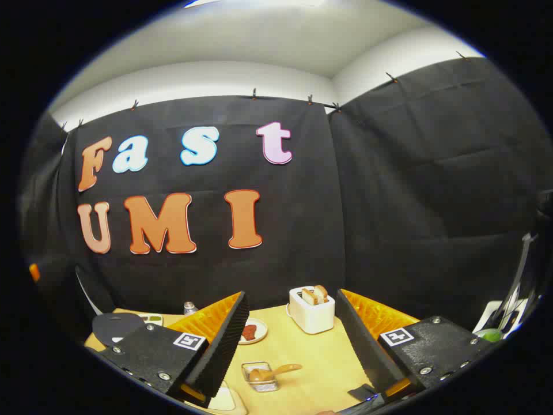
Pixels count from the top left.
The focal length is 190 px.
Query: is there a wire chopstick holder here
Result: nope
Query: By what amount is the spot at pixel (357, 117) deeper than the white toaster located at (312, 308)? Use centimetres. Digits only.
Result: 38.5
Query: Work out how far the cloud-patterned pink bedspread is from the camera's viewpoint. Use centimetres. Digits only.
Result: no cloud-patterned pink bedspread in this image
